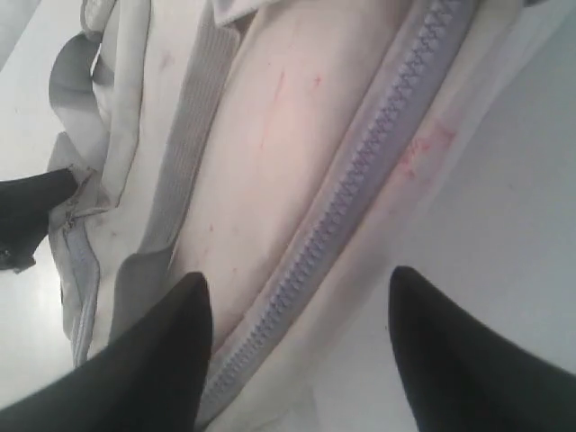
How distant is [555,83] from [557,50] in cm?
1.3

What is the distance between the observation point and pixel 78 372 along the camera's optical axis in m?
0.076

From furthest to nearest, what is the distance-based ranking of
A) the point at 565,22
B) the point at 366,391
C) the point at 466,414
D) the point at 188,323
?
the point at 366,391, the point at 565,22, the point at 188,323, the point at 466,414

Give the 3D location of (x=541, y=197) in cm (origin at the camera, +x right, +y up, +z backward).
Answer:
(10.6, -0.1, -18.7)

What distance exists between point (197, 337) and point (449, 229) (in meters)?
0.147

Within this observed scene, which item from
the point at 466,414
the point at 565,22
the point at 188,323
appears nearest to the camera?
the point at 466,414

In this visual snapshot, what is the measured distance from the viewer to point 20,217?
0.305 m

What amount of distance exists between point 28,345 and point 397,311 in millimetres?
640

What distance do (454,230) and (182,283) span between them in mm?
147

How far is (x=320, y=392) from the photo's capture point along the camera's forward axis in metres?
0.268

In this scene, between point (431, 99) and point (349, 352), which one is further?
point (349, 352)

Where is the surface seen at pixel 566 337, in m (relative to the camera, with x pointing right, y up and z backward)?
(0.113, -0.058, -0.181)

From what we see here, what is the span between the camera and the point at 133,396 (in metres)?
0.069

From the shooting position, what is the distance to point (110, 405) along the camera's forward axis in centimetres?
6.4

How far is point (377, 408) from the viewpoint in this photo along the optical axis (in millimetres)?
241

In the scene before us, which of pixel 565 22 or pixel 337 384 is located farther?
pixel 337 384

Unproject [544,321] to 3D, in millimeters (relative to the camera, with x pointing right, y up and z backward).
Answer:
(107, -53, -187)

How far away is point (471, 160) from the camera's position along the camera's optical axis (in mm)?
206

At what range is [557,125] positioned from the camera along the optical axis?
0.599ft

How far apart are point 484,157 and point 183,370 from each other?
0.538 feet

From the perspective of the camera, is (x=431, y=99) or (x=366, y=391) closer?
(x=431, y=99)

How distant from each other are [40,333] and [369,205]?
588 millimetres

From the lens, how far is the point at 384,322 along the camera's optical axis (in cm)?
23.8
